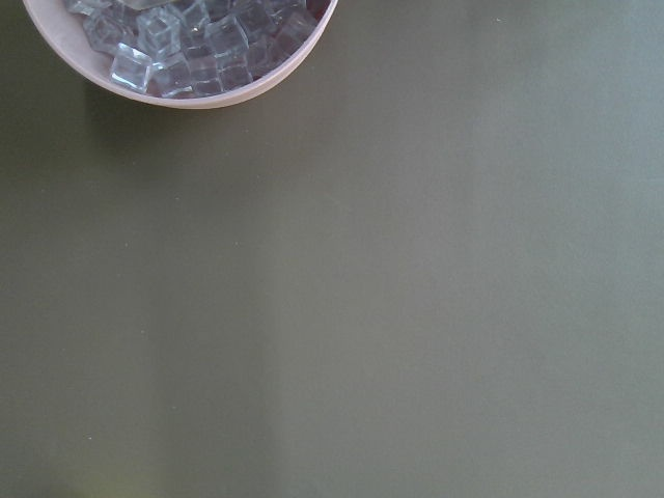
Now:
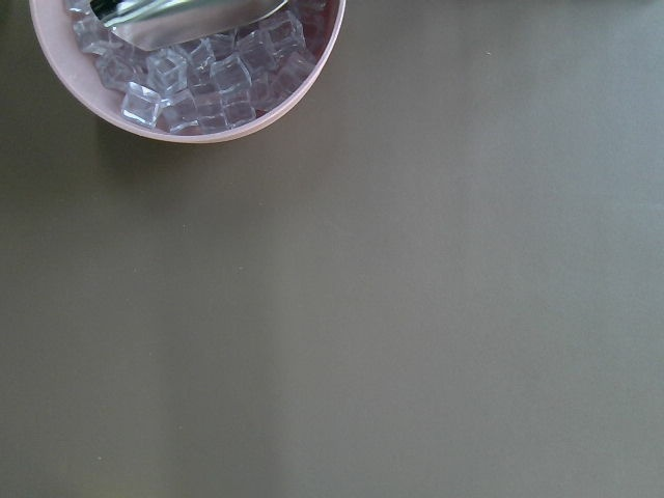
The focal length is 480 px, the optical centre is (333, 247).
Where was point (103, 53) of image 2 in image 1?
[90, 13]
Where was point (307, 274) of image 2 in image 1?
[305, 249]
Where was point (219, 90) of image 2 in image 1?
[214, 54]
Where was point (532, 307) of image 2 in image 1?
[536, 285]
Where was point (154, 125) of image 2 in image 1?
[144, 90]
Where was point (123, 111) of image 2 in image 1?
[112, 74]
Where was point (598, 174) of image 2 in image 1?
[608, 149]
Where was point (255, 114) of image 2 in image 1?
[252, 80]
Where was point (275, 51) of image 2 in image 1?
[274, 12]
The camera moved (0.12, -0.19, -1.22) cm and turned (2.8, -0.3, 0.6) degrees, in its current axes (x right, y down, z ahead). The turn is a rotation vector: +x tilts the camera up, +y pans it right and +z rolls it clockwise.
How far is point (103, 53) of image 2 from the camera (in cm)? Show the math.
Match in image 1: (90, 13)
Lens distortion: small
With the camera's turn undone = (90, 13) rotated by (-2.8, 0.3, -0.6) degrees = (96, 44)
Shift in y = 44 - 53 = -9 px, too small to triangulate
Depth by eye ≈ 33.8 cm
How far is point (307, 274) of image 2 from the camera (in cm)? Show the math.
Match in image 1: (305, 249)
Lens distortion: small
With the camera's turn undone = (305, 249) rotated by (-2.8, 0.3, -0.6) degrees = (308, 273)
Shift in x = 308 - 307 = 1 px, too small to triangulate
Depth by eye ≈ 39.5 cm
